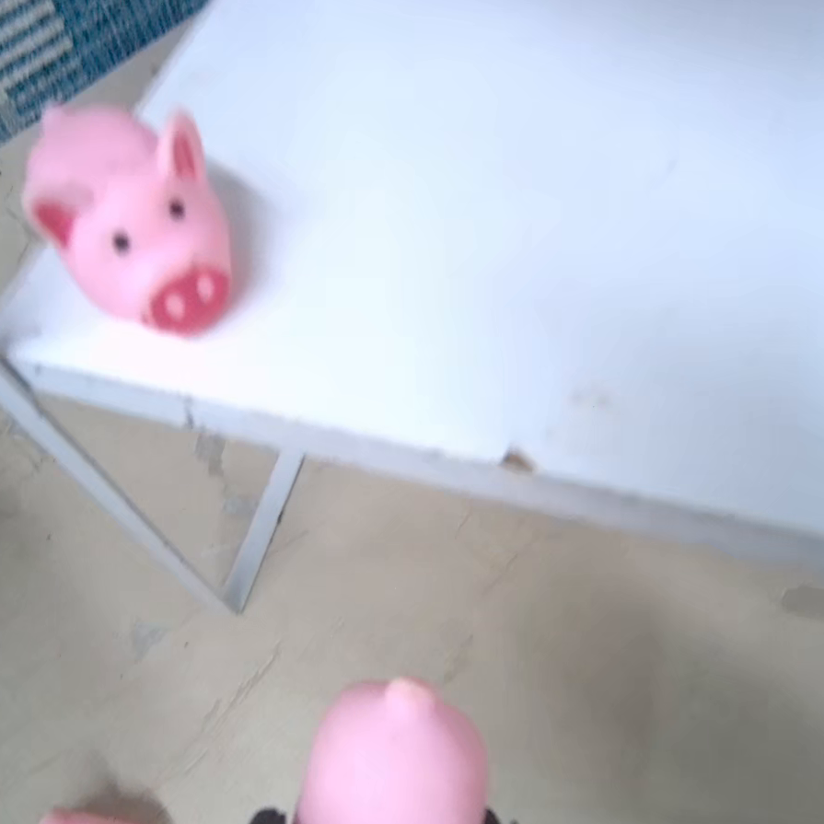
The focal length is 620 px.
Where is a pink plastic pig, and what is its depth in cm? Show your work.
Position in the image: (118, 193)
Endpoints: (120, 317), (137, 120)
Apparent size = sqrt((137 - 120)**2 + (317 - 120)**2) = 198 px
Real size ~ 3.5 cm
Depth = focal length * real size / apparent size = 620 * 3.5 / 198 = 11.0 cm
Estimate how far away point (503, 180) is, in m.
0.135
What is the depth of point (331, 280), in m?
0.129
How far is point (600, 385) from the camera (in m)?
0.109
